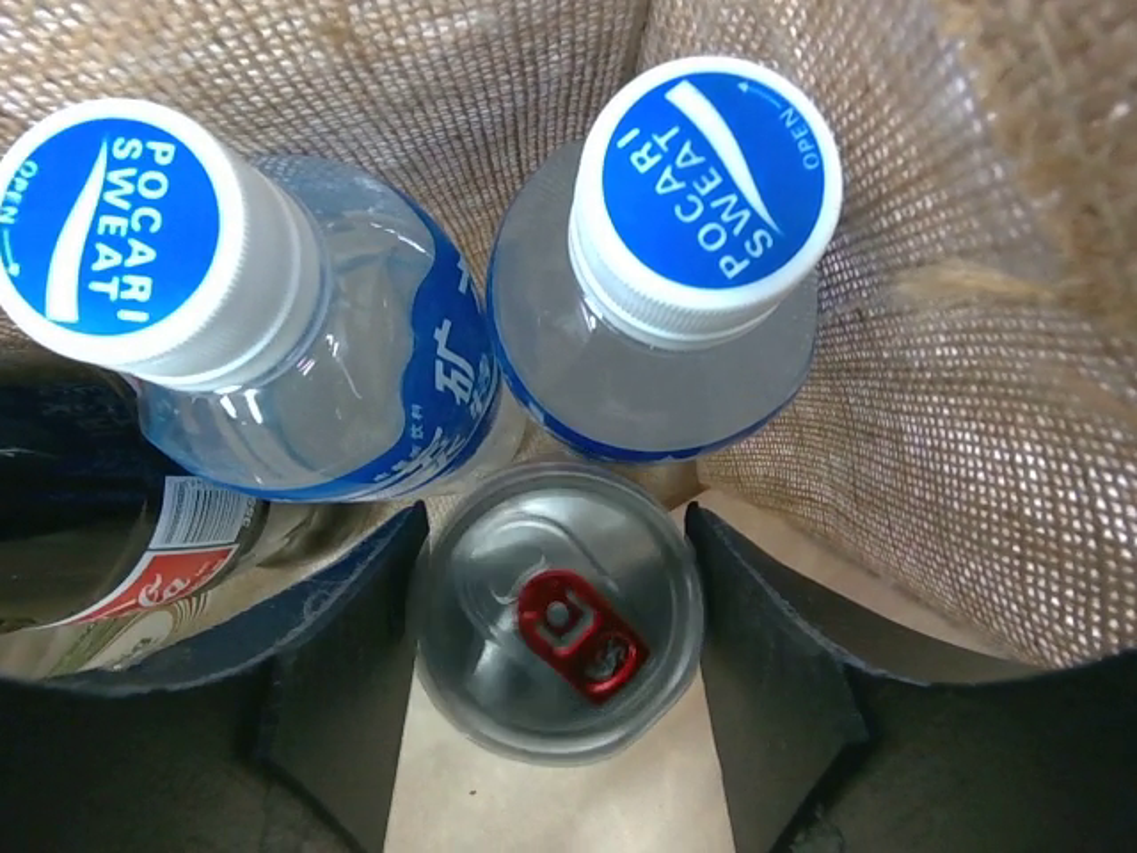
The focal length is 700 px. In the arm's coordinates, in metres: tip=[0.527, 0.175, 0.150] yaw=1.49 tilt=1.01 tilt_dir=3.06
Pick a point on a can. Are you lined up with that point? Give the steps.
Can: pixel (558, 605)
Spot straight below the gripper: (556, 525)
Offset right in the picture ≈ 0.000 m
Offset up in the picture ≈ -0.015 m
Picture right, in the arm's axes = (cos(yaw), sin(yaw)) = (cos(1.49), sin(1.49)) = (0.081, 0.997)
Picture up, in the arm's axes = (-sin(yaw), cos(yaw)) = (-0.997, 0.081)
Move = offset right × picture right + offset up × picture up = 0.000 × (0.081, 0.997) + (-0.015) × (-0.997, 0.081) = (0.015, -0.001) m
Target = tip + move = (0.527, 0.175) + (0.015, -0.001) = (0.542, 0.174) m
Distance to move = √(0.015² + (-0.001)²) = 0.015 m
Lined up (within 0.02 m)? 0.015 < 0.02, so yes
